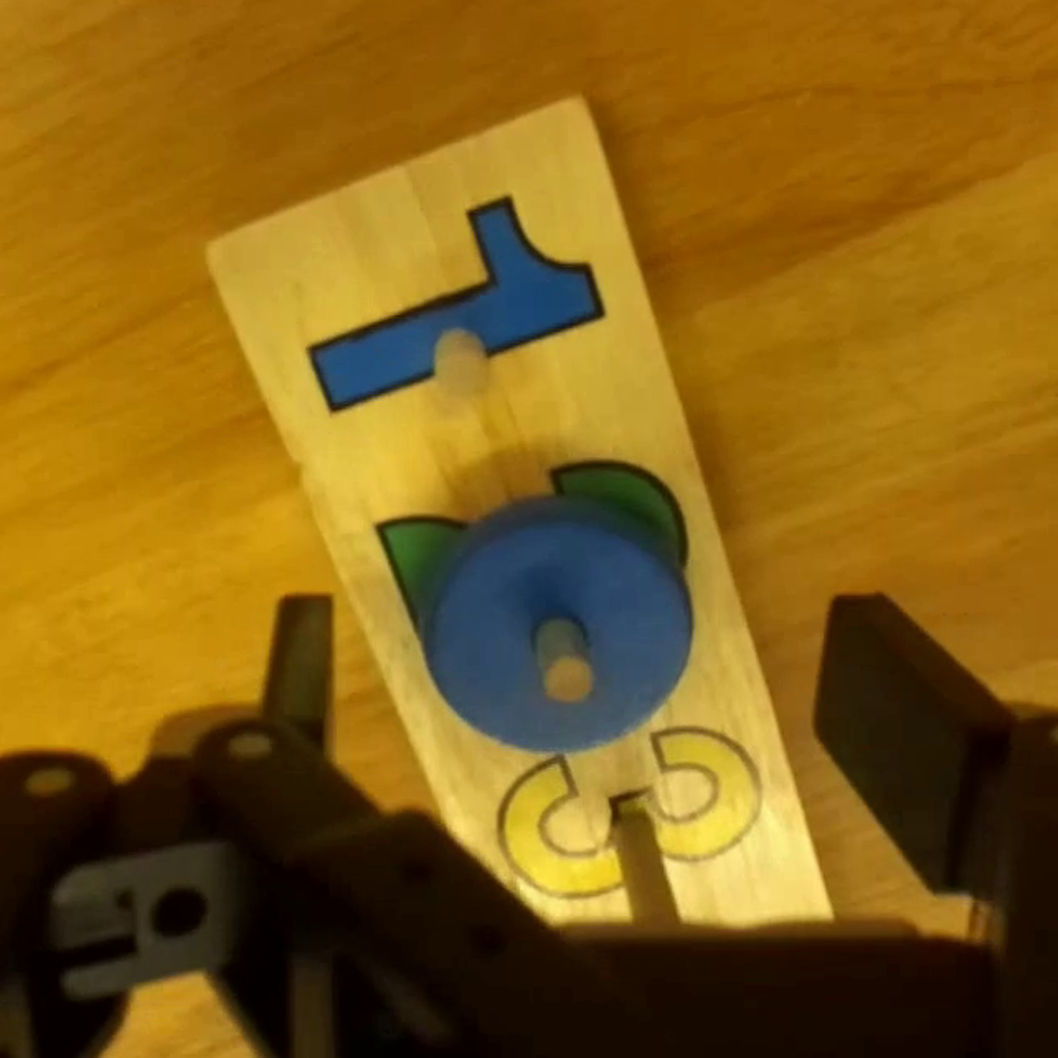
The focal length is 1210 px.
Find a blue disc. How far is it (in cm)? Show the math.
Location: (553, 558)
Endpoints: (444, 568), (674, 683)
Apparent size = √((674 − 444)² + (683 − 568)²) = 257 px
Physical size ≈ 3.8 cm
Depth = focal length × physical size / apparent size = 1210 × 3.8 / 257 = 17.9 cm
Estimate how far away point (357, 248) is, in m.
0.167
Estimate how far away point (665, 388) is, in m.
0.174
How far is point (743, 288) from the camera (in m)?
0.174
